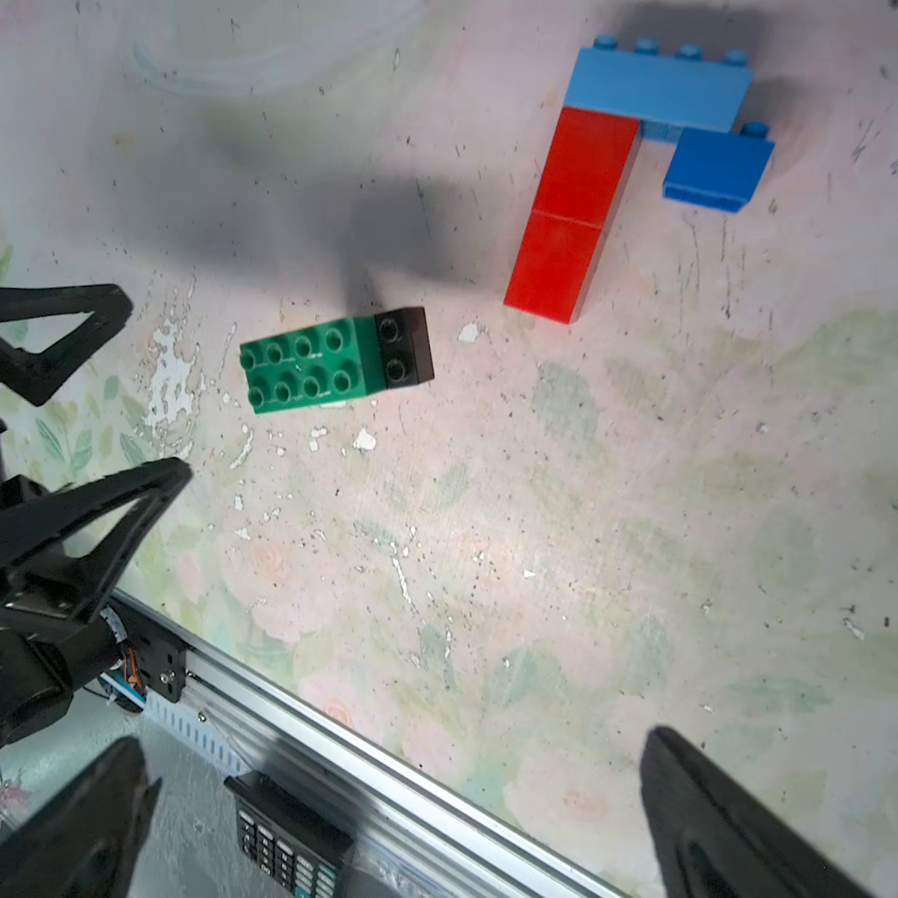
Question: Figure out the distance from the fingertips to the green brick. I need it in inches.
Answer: roughly 6.3 in

